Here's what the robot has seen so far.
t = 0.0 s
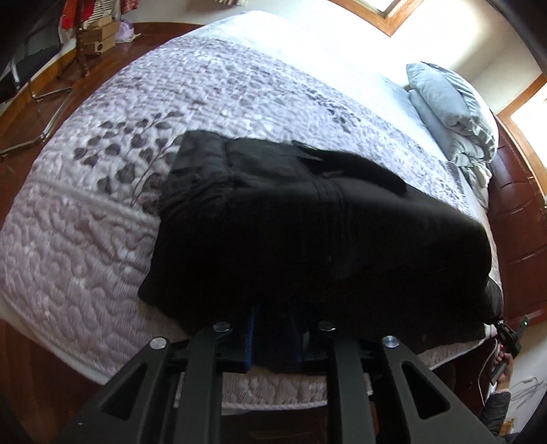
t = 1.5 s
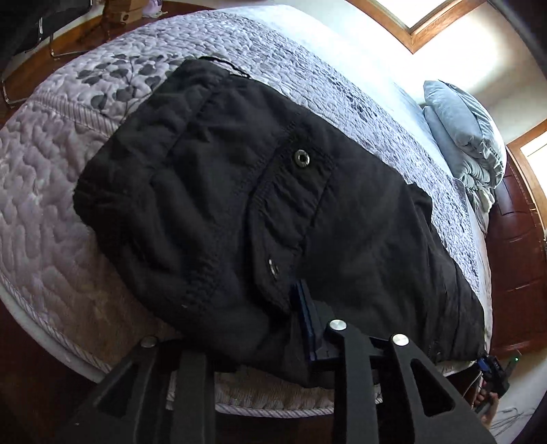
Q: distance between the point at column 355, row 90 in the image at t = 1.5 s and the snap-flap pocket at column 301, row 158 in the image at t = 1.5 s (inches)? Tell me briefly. Best guess: 21.8 in.
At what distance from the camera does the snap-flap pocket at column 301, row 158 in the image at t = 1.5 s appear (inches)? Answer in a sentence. It's 4.9 in away.
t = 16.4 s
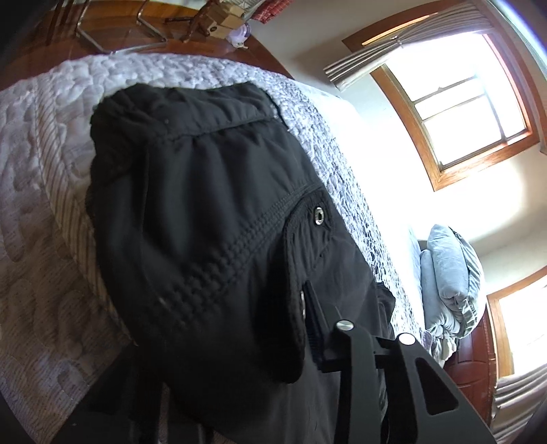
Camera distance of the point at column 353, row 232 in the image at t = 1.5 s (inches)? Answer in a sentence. The point at column 353, row 232 in the image at t = 1.5 s sits about 5.6 in away.
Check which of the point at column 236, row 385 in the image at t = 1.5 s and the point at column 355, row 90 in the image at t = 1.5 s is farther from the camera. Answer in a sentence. That's the point at column 355, row 90 in the image at t = 1.5 s.
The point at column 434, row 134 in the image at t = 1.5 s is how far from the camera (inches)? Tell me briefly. Around 35.4 in.
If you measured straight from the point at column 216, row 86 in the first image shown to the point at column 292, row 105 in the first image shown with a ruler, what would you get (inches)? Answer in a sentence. That's roughly 6.0 in.
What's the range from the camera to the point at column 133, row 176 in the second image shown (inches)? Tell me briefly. Around 2.8 in.
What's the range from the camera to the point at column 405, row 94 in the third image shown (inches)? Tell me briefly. Roughly 52.7 in.
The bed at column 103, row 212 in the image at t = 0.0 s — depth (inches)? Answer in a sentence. The camera is 6.2 in from the bed at column 103, row 212 in the image at t = 0.0 s.
